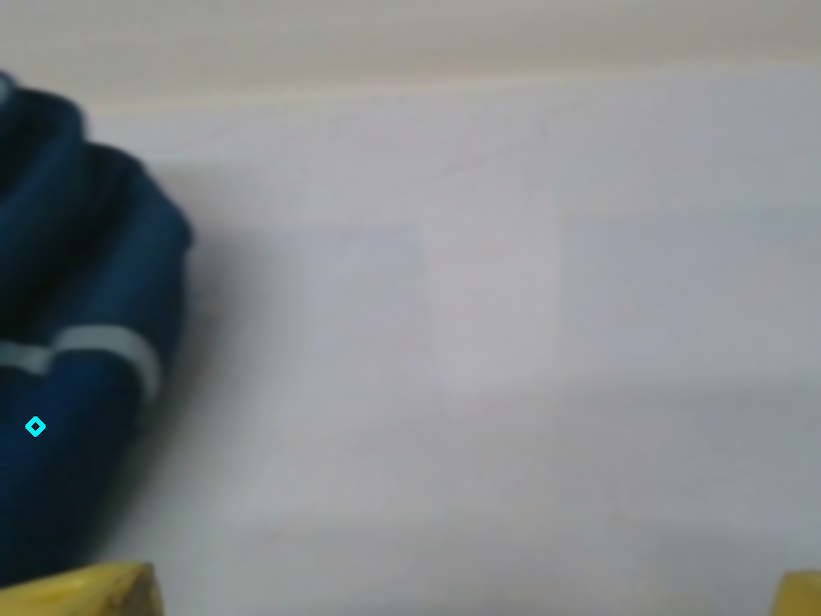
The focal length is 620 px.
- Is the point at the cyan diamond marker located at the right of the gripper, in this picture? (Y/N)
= N
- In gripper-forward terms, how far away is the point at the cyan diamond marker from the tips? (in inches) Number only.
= 2.8
